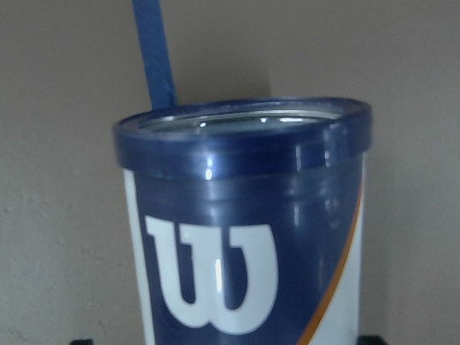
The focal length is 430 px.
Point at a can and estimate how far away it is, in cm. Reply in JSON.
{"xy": [245, 190], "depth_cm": 10.5}
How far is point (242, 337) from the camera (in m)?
0.115
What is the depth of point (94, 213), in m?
0.181
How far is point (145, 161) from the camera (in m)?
0.114
